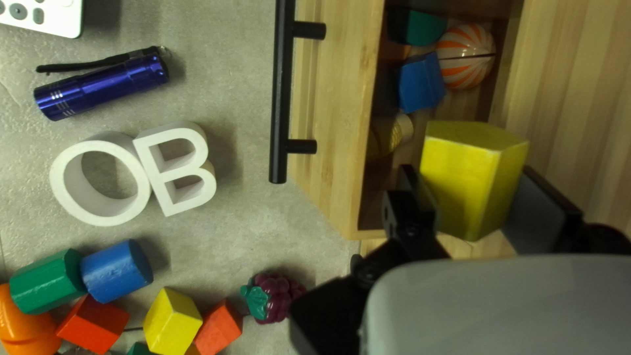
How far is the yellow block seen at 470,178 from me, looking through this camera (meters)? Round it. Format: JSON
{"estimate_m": 0.14}
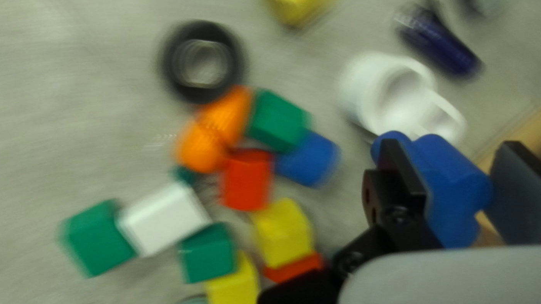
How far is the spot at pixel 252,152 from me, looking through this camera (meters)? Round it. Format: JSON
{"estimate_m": 0.32}
